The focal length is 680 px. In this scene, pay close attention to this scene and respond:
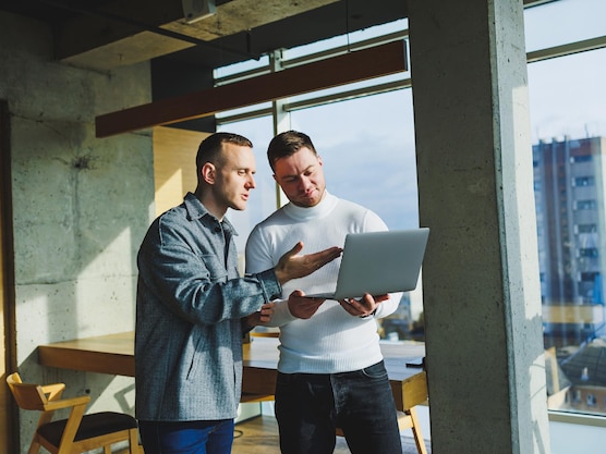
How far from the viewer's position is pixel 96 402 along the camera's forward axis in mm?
5201

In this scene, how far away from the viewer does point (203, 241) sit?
2068 mm

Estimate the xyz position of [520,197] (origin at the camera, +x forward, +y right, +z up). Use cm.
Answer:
(285, 91, 12)

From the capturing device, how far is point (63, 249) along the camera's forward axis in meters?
5.06

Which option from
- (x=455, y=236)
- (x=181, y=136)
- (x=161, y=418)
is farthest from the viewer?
(x=181, y=136)

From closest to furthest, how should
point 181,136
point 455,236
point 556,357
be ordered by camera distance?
1. point 455,236
2. point 556,357
3. point 181,136

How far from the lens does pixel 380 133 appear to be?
5564 mm

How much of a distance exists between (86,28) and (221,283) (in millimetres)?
3596

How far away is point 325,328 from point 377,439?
15.4 inches

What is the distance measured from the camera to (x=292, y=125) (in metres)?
6.14

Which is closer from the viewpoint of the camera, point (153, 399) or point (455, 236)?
point (153, 399)

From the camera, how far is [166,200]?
6002 mm

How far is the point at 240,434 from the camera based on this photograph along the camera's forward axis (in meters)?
5.69

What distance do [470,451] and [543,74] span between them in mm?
2959

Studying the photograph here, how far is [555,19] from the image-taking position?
4.64 meters

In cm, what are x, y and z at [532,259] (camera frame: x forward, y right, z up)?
(290, 97, -14)

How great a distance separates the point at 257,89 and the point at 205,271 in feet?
7.07

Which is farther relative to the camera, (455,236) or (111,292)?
(111,292)

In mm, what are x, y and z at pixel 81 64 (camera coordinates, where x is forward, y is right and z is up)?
(5228, -1698, 1243)

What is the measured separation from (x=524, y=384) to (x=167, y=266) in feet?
5.27

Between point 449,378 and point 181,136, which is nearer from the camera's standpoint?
point 449,378

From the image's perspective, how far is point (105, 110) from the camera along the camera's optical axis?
17.6 ft

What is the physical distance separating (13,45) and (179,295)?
3701 mm
